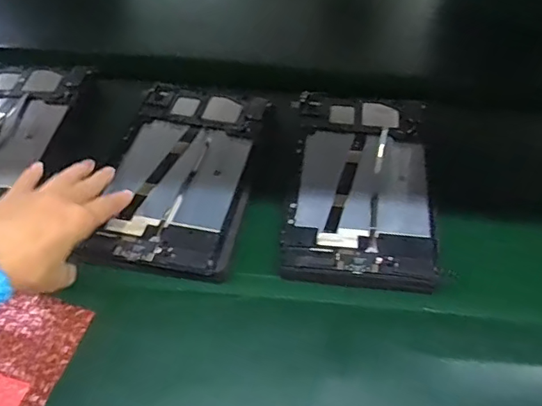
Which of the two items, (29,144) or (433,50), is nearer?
(29,144)

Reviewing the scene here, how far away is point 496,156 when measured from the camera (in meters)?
0.70

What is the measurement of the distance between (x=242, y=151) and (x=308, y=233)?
12.8 cm

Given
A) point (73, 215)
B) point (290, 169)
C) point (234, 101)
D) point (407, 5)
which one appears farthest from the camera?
point (407, 5)

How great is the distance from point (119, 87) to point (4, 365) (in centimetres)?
35.0

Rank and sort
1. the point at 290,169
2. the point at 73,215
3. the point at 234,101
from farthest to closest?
the point at 234,101, the point at 290,169, the point at 73,215

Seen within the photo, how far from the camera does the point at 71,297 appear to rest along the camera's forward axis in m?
0.45

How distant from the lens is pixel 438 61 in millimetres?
887

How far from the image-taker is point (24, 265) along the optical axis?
1.205 ft

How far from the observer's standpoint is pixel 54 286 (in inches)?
15.95

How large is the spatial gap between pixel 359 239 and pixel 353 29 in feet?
2.49

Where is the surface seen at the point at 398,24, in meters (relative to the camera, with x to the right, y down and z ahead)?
(0.278, -0.387, 1.038)

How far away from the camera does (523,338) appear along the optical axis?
41.9 cm

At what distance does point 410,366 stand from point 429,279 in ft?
0.25

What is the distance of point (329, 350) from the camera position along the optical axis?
1.407ft

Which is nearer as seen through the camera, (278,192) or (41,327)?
(41,327)

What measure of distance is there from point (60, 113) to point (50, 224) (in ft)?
0.75

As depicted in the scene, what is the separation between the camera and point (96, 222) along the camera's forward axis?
413 millimetres

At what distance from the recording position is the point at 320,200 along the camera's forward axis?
0.49 m

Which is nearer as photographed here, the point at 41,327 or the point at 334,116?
the point at 41,327

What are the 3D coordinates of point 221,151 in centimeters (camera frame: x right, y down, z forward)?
(-5.3, -5.5, 53.5)

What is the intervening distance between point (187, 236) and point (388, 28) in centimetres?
79.7

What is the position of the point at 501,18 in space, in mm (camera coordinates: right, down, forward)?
(388, -311, 791)
